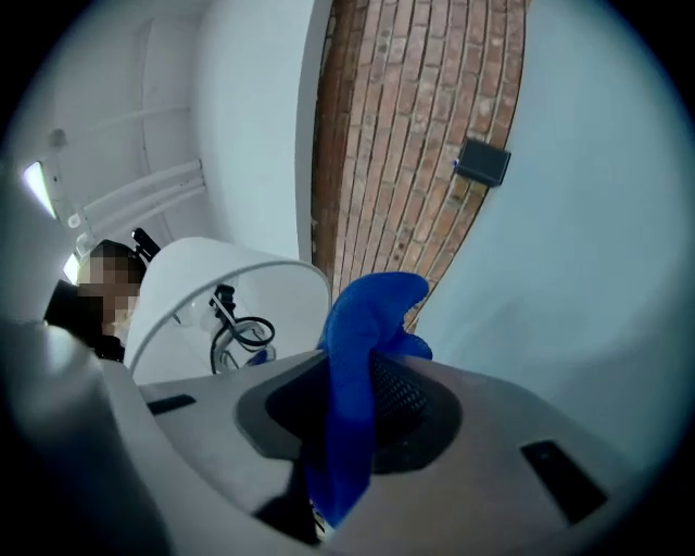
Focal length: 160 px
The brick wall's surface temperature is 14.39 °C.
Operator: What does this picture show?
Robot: A fisheye view from a gripper holding a soft blue item, with a brick wall, a white curved object with cables inside, and a person with a blurred face in the background.
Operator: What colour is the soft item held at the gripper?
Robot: Bright blue
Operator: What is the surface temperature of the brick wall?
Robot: The brick wall's surface temperature is 14.39 °C.
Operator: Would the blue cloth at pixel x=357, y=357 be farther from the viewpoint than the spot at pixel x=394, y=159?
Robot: Nope
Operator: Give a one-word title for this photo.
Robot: Gripper
